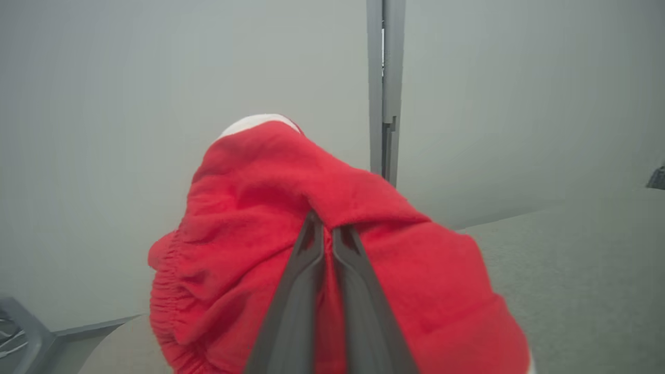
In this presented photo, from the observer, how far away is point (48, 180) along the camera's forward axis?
1.462 feet

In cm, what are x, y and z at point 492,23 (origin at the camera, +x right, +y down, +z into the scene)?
(29.1, -32.3, 45.3)

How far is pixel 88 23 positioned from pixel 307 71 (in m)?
0.338

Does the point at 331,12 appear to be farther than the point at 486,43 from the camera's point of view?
No

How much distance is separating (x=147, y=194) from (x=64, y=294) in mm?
350

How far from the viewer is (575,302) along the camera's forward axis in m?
0.293

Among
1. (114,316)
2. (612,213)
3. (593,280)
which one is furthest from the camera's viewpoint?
(114,316)

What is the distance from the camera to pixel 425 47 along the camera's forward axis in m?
0.448

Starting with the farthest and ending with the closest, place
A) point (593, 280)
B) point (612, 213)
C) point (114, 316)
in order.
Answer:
point (114, 316) > point (612, 213) > point (593, 280)

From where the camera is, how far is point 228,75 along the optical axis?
431mm

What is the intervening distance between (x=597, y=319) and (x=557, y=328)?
5.2 cm

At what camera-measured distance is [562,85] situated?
540 mm

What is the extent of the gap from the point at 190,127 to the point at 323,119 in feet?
0.799

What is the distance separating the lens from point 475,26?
1.474 feet

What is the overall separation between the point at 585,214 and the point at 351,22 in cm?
55.0

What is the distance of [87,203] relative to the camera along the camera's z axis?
0.482 meters

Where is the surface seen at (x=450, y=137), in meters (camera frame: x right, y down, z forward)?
(0.250, -0.133, 0.547)

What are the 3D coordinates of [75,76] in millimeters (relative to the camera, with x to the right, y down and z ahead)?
(-413, -199, 386)

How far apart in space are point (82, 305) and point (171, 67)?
1.997 feet

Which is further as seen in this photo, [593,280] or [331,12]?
[331,12]

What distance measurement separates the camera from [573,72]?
1.742 ft

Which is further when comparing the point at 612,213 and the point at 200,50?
the point at 612,213

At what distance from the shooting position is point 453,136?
1.795ft
